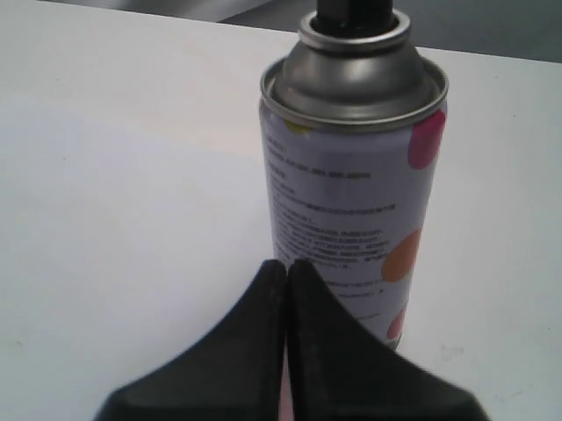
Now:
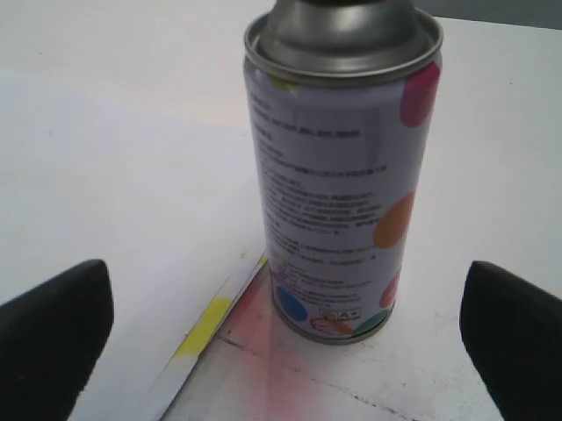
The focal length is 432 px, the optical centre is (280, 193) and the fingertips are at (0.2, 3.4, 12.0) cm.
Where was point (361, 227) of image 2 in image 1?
[369, 262]
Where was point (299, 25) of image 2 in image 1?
[313, 75]
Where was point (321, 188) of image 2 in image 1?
[332, 225]
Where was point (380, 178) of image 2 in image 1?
[388, 216]
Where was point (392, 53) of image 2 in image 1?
[400, 102]
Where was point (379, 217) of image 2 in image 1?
[387, 252]
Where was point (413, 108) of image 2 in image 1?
[420, 152]
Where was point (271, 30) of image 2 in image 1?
[286, 77]
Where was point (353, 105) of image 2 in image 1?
[363, 150]
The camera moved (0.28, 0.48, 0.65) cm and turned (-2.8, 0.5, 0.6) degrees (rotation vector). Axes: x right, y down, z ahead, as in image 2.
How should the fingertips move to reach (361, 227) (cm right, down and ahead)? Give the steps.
Same point in image 1: (369, 262)
Lens distortion: small
Corrected for the turn = (369, 262) rotated by (2.8, -0.5, -0.6) degrees = (365, 239)
Shift in y = 239 - 227 = 12 px
Pixels from centre = 239 - 193 = 46 px
Depth = (focal length * move down - pixels from centre * move ahead) / shift = (432 * 0.48 - 46 * 0.65) / 12 = (207.36 - 29.9) / 12 = 177.46 / 12 = 14.8 cm
Right of the camera = (x - centre x) * depth / focal length = (361 - 280) * 14.8 / 432 = 2.8 cm
Down from the camera = (y - centre y) * depth / focal length = (227 - 193) * 14.8 / 432 = 1.2 cm
Offset = (right, down, depth) - fingertips = (2.8, 1.2, 14.8) - (0.2, 3.4, 12.0) = (2.6, -2.2, 2.8) cm
Would the fingertips close on that exact spot? no
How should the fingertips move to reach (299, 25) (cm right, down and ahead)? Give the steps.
Same point in image 1: (313, 75)
Lens distortion: small
Corrected for the turn = (313, 75) rotated by (2.8, -0.5, -0.6) degrees = (308, 52)
Shift in y = 52 - 25 = 27 px
Pixels from centre = 52 - 193 = -141 px
Depth = (focal length * move down - pixels from centre * move ahead) / shift = (432 * 0.48 - (-141) * 0.65) / 27 = (207.36 - (-91.65)) / 27 = 299.01 / 27 = 11.1 cm
Right of the camera = (x - centre x) * depth / focal length = (299 - 280) * 11.1 / 432 = 0.5 cm
Down from the camera = (y - centre y) * depth / focal length = (25 - 193) * 11.1 / 432 = -4.3 cm
Offset = (right, down, depth) - fingertips = (0.5, -4.3, 11.1) - (0.2, 3.4, 12.0) = (0.3, -7.7, -0.9) cm
Would the fingertips close on that exact spot? no
